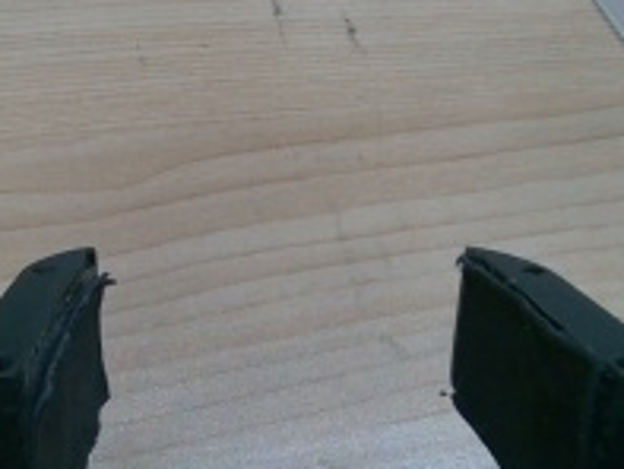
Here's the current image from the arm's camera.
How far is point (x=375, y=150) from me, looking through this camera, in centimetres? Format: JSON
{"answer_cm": 19.0}
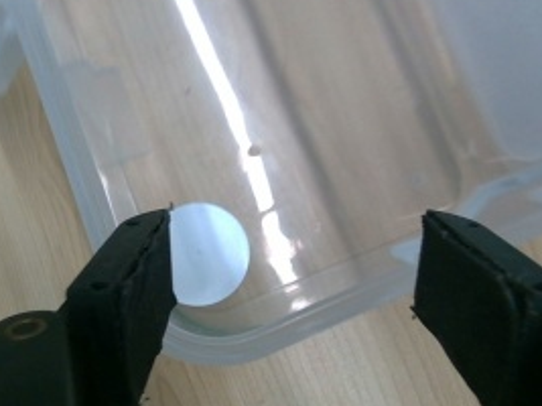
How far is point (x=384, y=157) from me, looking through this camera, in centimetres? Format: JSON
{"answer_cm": 24.9}
